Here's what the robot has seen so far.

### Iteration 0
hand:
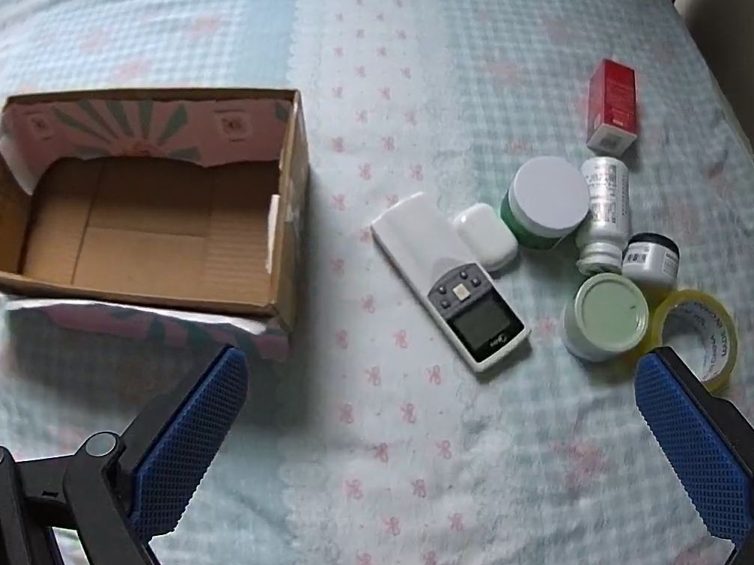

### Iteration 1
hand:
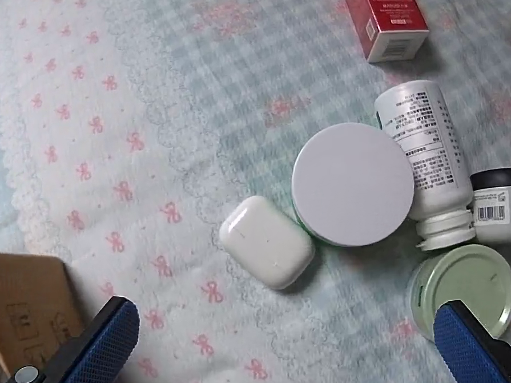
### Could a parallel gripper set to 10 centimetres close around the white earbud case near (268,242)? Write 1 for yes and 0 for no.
1

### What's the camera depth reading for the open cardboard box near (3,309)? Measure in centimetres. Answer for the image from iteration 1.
14.0 centimetres

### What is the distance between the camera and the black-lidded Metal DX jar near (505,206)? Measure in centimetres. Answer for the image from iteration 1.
19.4 centimetres

